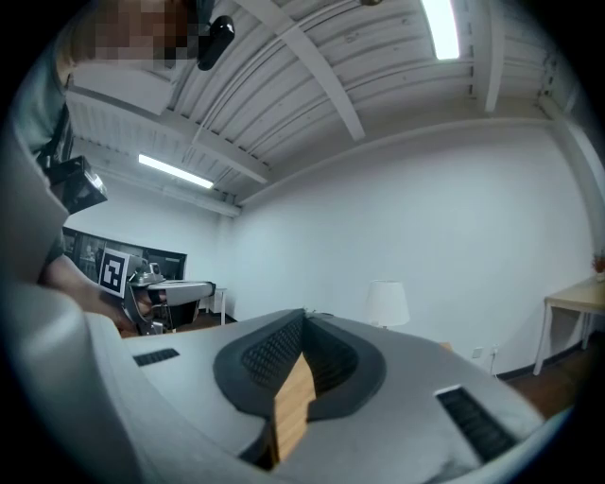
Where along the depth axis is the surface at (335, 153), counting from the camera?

4.4 ft

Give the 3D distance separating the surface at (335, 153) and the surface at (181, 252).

9.7 ft

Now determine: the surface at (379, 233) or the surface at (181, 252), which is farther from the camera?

the surface at (181, 252)

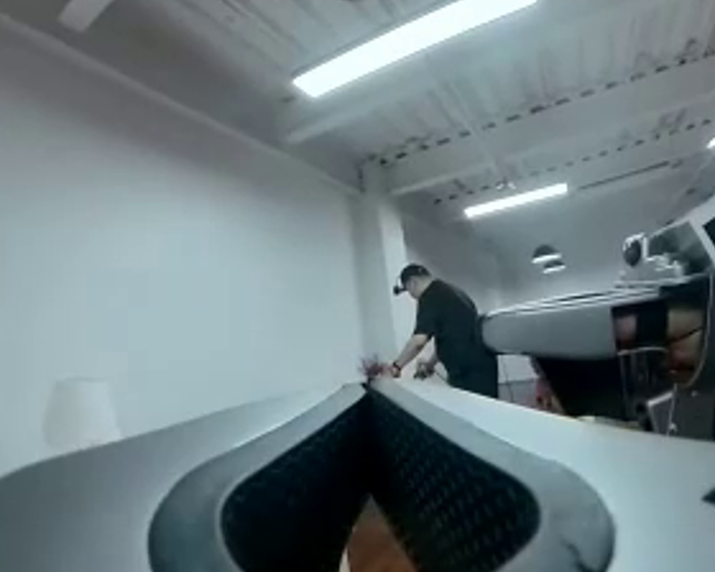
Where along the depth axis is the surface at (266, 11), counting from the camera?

4.6 ft

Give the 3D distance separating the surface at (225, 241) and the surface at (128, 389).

2.7 ft

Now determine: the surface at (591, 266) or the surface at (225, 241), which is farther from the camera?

the surface at (591, 266)

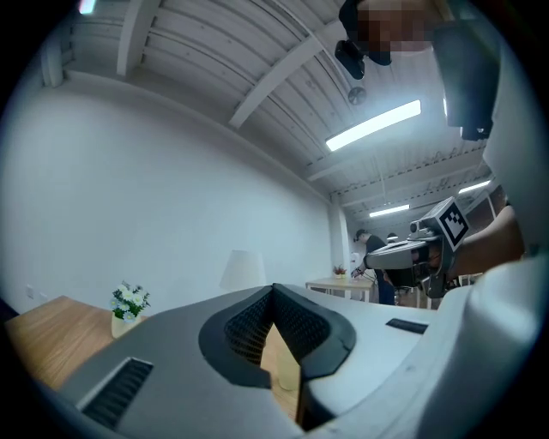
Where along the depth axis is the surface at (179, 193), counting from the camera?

3.0 ft

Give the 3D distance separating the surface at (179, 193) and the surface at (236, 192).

1.7 ft

